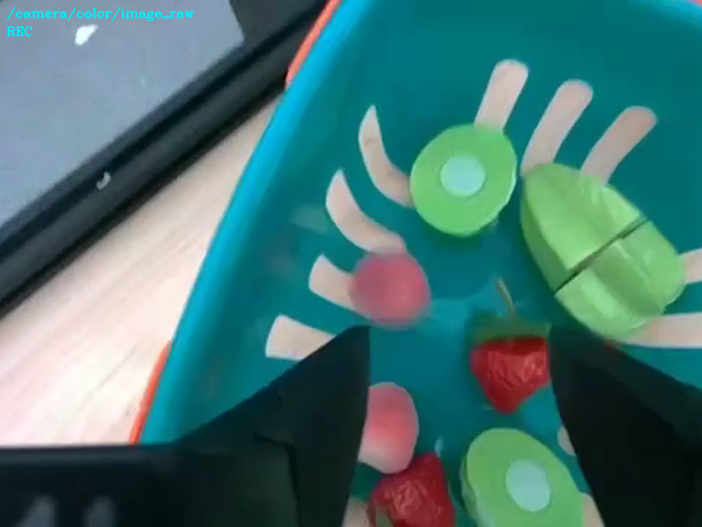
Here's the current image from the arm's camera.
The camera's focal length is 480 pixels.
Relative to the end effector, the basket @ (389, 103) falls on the left.
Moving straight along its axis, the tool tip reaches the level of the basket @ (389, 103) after 0.08 m.
